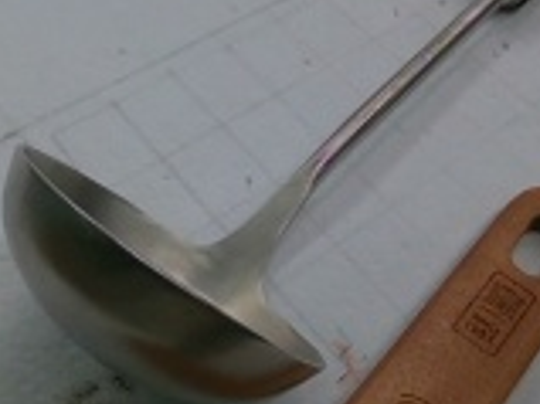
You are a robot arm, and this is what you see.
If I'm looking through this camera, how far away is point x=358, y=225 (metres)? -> About 0.189 m.
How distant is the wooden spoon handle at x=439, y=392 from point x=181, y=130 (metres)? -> About 0.096 m.
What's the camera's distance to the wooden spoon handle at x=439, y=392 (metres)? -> About 0.157 m.
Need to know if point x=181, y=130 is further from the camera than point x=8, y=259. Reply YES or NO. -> YES.
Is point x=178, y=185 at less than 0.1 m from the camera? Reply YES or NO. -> NO.
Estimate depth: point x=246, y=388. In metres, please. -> About 0.126 m.
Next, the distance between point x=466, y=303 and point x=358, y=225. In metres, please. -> About 0.034 m.
